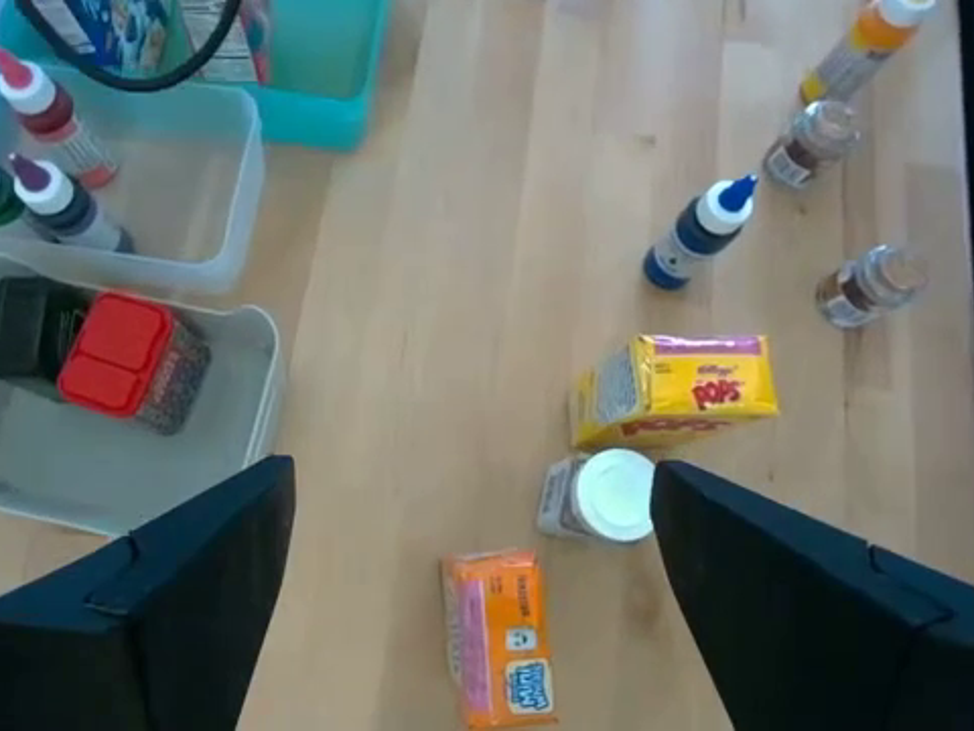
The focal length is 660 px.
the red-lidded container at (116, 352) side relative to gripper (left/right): Left
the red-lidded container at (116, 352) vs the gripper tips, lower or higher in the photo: Higher
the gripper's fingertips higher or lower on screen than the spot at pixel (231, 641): Higher
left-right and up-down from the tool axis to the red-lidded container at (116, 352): 0.172 m left, 0.057 m down
